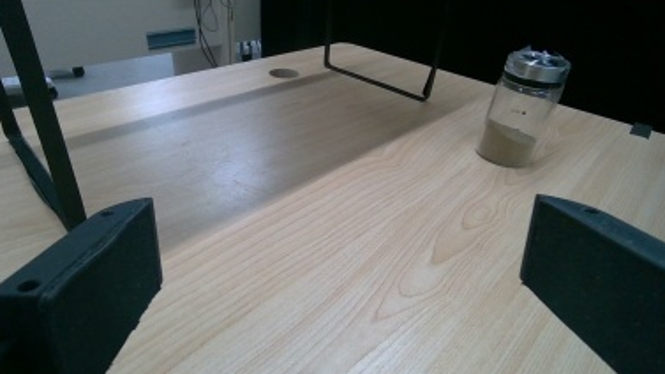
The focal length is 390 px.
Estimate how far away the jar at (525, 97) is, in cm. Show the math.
Real size ~ 12.8 cm
Endpoints: (500, 164), (543, 51)
Size in the image = sqrt((543 - 500)**2 + (164 - 51)**2) = 121 px
Depth = focal length * real size / size in the image = 390 * 12.8 / 121 = 41.3 cm
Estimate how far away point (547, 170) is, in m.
0.458
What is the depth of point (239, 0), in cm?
172.0
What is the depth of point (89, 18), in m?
1.419
